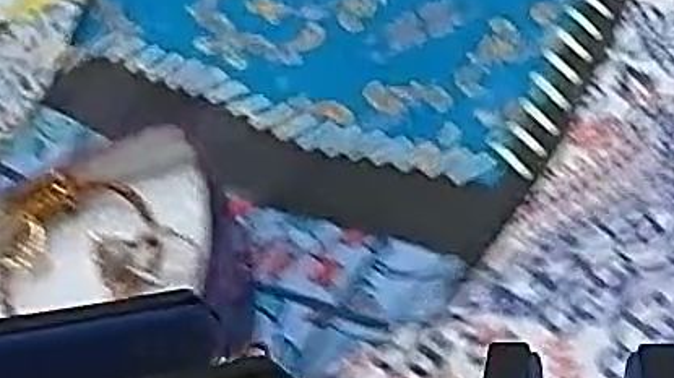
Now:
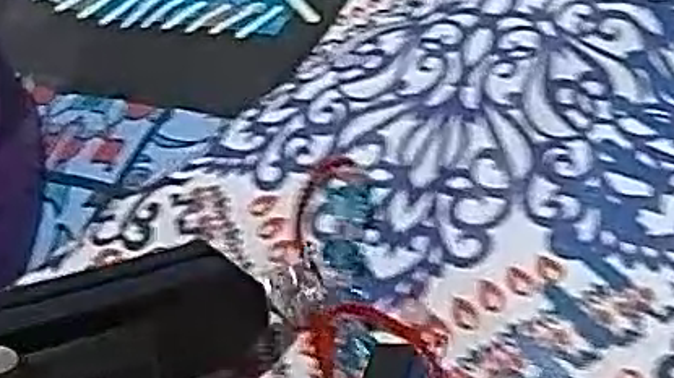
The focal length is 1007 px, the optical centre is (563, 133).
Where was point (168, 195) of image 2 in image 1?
[453, 329]
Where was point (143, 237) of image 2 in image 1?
[434, 367]
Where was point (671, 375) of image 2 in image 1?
out of view
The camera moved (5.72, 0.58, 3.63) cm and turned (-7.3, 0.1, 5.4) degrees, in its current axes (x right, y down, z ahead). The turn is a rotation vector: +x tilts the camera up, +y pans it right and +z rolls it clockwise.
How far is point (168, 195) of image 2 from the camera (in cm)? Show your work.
Same point in image 1: (453, 329)
Lens distortion: too large to triangulate
Depth by eye ≈ 18.7 cm
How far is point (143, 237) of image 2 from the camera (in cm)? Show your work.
Same point in image 1: (434, 367)
Lens distortion: too large to triangulate
Depth by eye ≈ 18.2 cm
